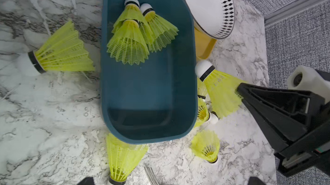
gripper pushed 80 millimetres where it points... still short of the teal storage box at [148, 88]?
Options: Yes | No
Yes
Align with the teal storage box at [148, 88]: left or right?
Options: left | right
left
